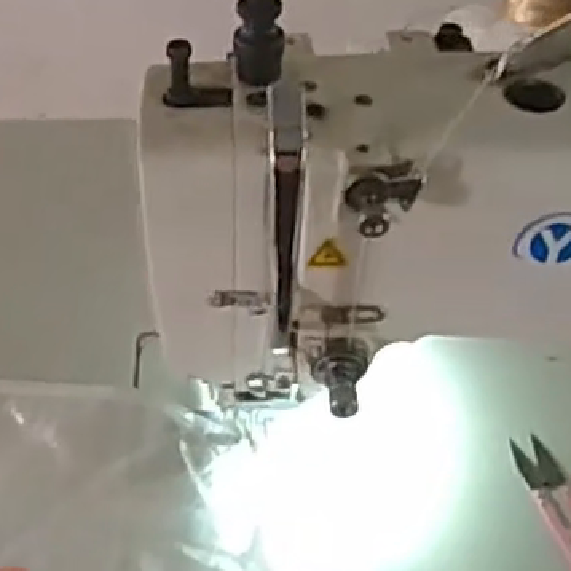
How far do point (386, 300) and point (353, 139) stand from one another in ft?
0.24

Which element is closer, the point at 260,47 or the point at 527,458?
the point at 260,47

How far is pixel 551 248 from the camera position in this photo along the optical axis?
0.39 m

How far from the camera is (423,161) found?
36.5 cm

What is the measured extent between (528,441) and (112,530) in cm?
23.0

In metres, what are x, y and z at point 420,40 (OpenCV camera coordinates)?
(0.057, -0.104, 0.437)

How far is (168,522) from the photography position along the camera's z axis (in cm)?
48.8

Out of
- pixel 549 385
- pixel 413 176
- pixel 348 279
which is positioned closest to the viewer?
pixel 413 176

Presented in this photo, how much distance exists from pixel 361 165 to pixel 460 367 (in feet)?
0.83

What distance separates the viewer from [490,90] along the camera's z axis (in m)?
0.39

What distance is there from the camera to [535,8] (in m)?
1.92

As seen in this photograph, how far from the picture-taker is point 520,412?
561 mm

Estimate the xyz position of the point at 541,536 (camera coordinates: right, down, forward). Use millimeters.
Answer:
(128, 126, 503)

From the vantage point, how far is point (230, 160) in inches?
14.59

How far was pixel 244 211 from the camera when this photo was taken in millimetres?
379

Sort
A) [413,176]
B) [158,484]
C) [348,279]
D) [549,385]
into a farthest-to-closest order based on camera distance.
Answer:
[549,385] > [158,484] > [348,279] > [413,176]

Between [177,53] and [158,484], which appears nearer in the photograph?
[177,53]

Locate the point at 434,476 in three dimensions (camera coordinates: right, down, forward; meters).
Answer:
(0.079, 0.101, 0.531)

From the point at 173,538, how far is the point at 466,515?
0.494 feet

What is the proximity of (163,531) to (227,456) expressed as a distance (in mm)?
60

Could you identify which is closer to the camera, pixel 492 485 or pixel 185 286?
pixel 185 286

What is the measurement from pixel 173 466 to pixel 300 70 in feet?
0.73

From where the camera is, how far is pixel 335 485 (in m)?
0.52
